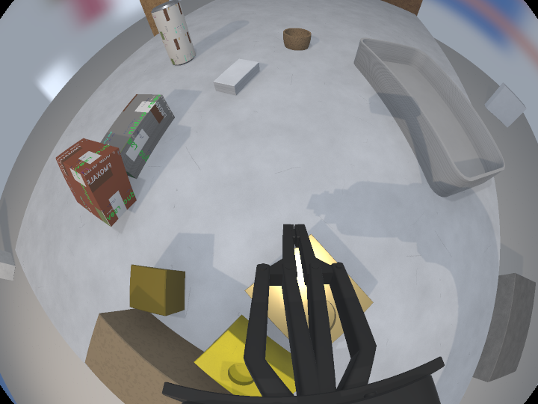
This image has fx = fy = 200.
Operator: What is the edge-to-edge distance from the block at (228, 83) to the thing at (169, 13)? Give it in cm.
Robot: 11.6 cm.
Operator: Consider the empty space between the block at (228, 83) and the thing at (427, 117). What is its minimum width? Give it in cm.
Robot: 17.9 cm.
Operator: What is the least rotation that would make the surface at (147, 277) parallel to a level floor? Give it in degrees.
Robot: 0 deg.
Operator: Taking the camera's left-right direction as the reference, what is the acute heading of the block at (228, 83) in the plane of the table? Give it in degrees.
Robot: 63 deg.
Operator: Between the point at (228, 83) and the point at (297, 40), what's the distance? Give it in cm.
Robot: 17.2 cm.
